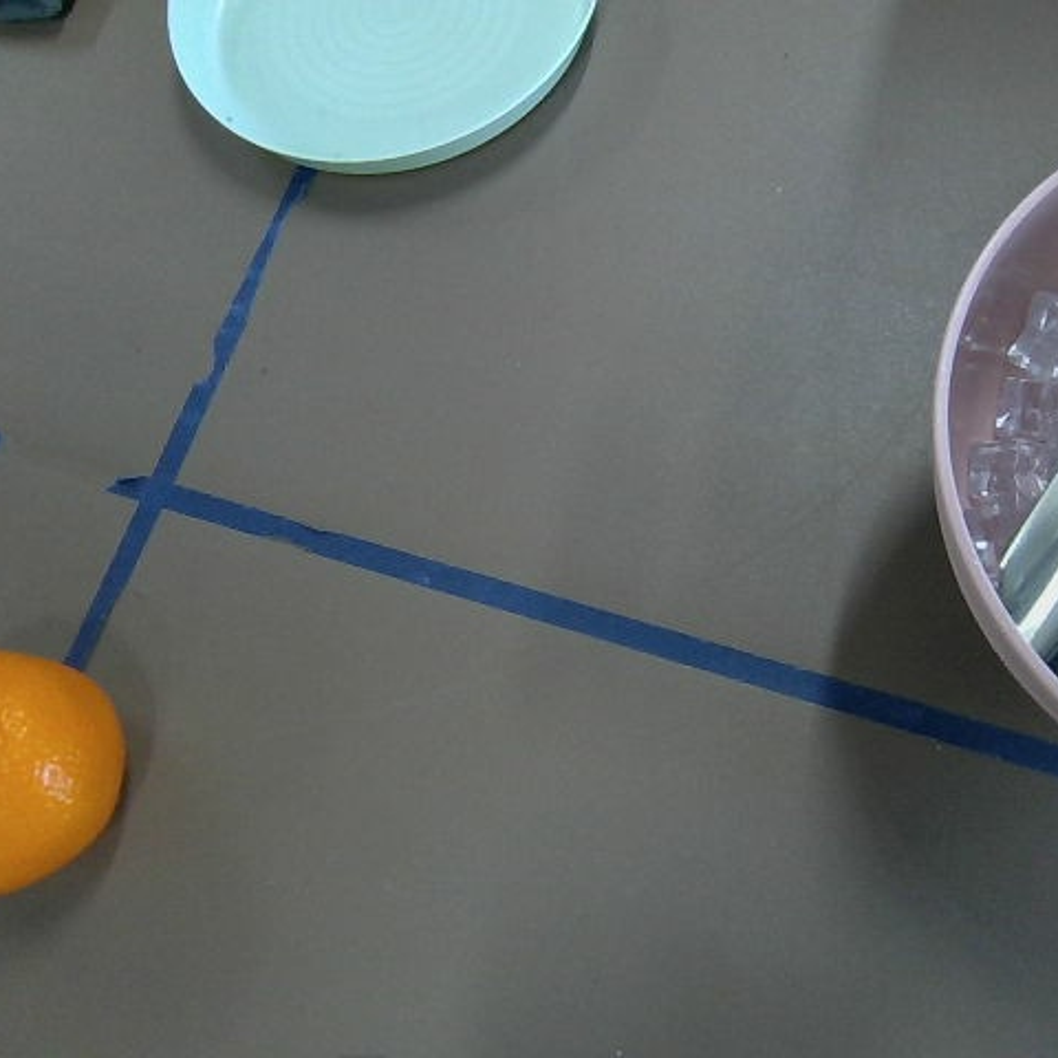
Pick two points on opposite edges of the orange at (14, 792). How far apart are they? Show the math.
Physical span ≈ 7.3 cm
Edge pixels: (14, 653), (14, 889)
Span in the image = 889 − 653 = 236 px
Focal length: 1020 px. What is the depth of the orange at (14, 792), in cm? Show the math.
Distance = focal length × physical span / span in the image = 1020 × 7.3 / 236 = 31.6 cm
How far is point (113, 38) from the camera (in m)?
0.46
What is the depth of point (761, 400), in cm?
36.9
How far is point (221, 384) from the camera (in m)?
0.40
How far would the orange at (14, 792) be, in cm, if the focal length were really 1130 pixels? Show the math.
Distance = focal length × physical span / span in the image = 1130 × 7.3 / 236 = 35.0 cm
